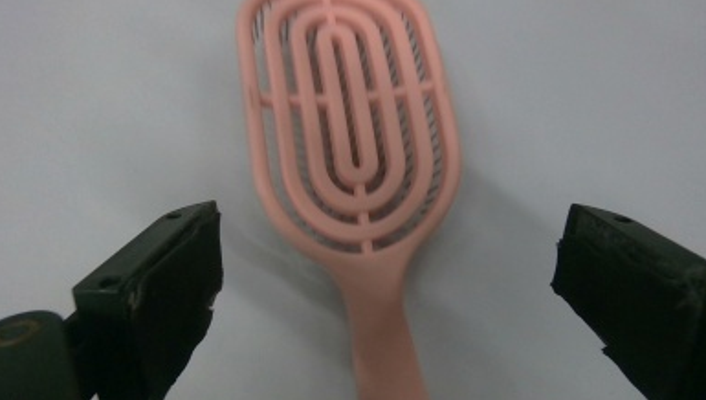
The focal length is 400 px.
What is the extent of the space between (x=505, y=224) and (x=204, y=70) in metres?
0.146

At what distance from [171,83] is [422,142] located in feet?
0.357

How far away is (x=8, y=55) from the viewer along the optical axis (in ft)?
0.527

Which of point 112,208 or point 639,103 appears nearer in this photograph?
point 112,208

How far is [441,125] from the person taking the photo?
0.467 feet

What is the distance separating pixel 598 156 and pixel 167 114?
194 mm

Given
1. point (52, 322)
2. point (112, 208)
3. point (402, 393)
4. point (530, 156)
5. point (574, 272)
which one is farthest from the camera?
point (530, 156)

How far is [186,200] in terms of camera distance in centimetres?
15.9

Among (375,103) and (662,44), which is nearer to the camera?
(375,103)

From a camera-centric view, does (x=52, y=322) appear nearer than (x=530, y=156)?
Yes

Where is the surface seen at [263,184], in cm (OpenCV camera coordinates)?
(-2.9, -0.5, 13.0)

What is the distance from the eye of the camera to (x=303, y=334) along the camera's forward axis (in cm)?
15.4

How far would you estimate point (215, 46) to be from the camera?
174 millimetres

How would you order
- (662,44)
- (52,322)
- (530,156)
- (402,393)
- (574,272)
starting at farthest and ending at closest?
(662,44)
(530,156)
(402,393)
(574,272)
(52,322)

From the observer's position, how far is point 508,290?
169mm

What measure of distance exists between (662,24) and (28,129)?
302 millimetres

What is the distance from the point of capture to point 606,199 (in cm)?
18.3

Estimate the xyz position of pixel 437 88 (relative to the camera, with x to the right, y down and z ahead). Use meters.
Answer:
(0.030, -0.040, 0.143)

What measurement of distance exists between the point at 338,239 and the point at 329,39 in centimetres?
7.3

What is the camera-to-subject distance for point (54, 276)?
0.146 metres

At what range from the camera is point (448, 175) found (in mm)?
141

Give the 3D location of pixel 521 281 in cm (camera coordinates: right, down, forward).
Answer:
(7.2, 3.5, 17.0)

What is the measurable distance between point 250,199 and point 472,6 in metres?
0.142
